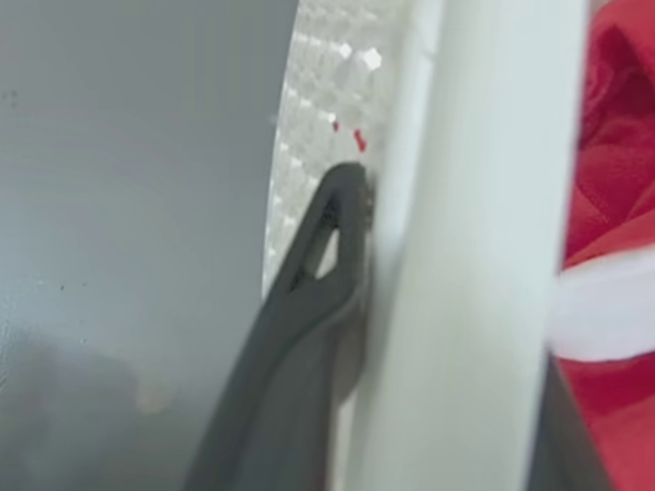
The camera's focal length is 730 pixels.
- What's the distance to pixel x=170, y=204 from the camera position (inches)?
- 15.5 in, roughly.
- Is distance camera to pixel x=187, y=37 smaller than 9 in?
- No.
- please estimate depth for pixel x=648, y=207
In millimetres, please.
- It's roughly 172 mm from the lens.
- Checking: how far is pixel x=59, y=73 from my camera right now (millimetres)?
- About 354 mm from the camera.
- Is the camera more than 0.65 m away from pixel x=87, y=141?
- No.
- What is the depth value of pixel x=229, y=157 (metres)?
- About 0.393 m from the camera.
